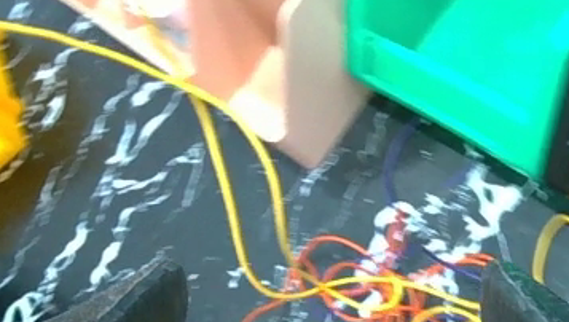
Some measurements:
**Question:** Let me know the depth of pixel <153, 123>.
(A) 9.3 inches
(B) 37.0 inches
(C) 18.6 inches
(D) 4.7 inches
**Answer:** C

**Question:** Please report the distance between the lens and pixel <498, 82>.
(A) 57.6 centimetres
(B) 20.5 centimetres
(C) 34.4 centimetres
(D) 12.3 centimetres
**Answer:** C

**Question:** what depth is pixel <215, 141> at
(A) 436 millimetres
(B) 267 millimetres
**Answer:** A

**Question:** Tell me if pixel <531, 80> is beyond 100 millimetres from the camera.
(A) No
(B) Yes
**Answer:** B

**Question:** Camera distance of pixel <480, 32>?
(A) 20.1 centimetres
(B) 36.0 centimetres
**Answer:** B

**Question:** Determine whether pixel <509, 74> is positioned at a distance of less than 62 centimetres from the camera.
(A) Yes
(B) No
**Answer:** A

